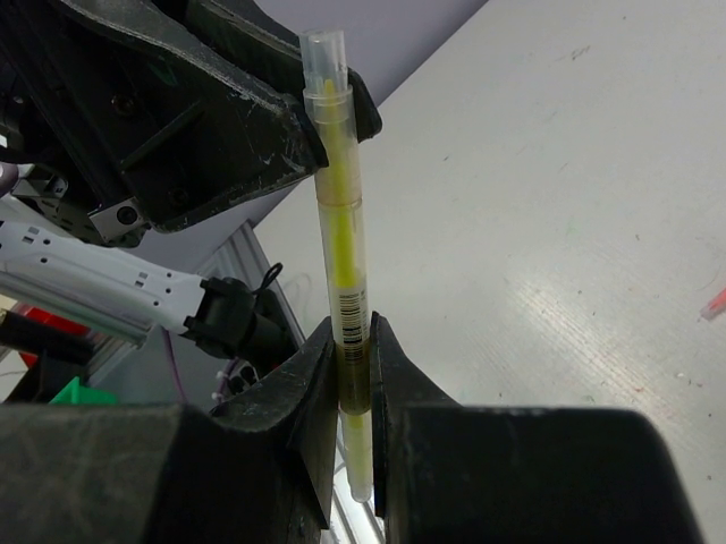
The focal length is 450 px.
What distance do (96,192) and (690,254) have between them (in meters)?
0.451

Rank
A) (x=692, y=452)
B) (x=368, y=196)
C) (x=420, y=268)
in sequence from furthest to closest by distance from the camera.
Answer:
(x=368, y=196) > (x=420, y=268) > (x=692, y=452)

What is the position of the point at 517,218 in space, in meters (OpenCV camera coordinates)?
(0.168, -0.060, 0.512)

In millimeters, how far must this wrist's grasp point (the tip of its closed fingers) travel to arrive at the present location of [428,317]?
375

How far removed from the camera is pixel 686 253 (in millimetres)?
397

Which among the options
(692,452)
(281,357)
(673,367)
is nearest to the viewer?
(692,452)

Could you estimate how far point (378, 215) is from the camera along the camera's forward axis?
2.116 feet

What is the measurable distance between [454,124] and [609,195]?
0.262m

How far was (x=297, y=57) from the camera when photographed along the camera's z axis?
9.2 cm

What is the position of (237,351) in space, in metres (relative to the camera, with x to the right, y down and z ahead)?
(-0.164, 0.101, 0.546)

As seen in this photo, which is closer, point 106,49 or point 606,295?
point 106,49

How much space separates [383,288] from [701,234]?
33.7cm

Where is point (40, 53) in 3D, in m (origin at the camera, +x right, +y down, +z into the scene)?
(-0.095, -0.062, 0.126)

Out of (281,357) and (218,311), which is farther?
(281,357)

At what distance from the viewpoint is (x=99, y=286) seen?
450 millimetres

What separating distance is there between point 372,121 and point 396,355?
0.052m

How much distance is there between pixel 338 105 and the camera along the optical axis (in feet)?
0.283

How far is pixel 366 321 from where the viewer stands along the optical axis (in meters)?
0.116

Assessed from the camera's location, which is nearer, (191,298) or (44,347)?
(191,298)

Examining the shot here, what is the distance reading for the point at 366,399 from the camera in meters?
0.078

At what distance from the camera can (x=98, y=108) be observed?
0.128 meters

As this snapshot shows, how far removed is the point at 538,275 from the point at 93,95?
1.401ft

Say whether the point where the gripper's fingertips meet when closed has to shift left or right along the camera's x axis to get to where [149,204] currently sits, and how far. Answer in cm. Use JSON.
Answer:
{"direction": "left", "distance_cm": 6.3}

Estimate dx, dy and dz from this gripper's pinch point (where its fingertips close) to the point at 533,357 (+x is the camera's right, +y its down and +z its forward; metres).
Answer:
(0.162, 0.066, 0.279)

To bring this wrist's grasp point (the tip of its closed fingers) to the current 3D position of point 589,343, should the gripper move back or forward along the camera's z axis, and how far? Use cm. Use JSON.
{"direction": "forward", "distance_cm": 25.7}

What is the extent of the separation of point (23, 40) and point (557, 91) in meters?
0.582

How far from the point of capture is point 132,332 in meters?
0.816
